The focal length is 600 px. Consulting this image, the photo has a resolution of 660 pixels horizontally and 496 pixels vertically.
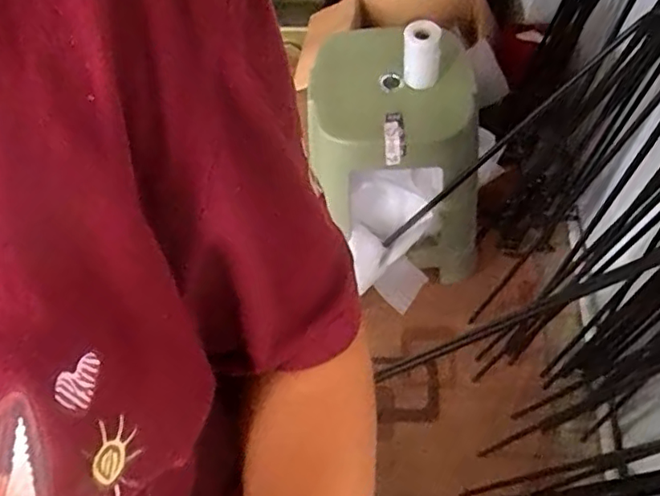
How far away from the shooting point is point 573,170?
3.986 feet

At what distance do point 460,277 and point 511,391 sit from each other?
263 mm

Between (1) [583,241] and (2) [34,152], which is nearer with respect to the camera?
(2) [34,152]

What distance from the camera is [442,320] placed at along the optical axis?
1.332 m

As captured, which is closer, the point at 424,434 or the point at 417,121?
the point at 417,121

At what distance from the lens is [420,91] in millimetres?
1028

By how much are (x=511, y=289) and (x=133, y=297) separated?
1.177m

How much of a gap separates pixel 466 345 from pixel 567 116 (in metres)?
0.517

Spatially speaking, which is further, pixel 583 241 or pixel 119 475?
pixel 583 241

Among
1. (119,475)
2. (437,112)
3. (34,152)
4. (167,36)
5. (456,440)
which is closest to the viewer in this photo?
(34,152)

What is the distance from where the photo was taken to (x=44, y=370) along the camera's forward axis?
171 millimetres

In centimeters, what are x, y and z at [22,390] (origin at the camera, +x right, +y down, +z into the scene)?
(-8.2, 3.8, 16.7)

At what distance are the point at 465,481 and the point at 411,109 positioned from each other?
71.8cm

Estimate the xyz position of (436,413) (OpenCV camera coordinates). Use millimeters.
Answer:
(223, 344, 1263)

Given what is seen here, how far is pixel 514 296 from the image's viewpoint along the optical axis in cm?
127.1

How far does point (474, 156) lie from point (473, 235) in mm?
287

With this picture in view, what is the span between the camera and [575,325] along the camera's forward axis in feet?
4.021

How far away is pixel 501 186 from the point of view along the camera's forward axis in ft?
4.029

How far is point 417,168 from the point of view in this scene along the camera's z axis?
1.090m

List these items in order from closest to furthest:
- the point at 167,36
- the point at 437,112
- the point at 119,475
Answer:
1. the point at 167,36
2. the point at 119,475
3. the point at 437,112

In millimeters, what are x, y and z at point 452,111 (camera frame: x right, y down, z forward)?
(212, -235, 1017)

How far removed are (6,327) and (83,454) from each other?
51 millimetres

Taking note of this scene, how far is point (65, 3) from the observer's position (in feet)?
0.505
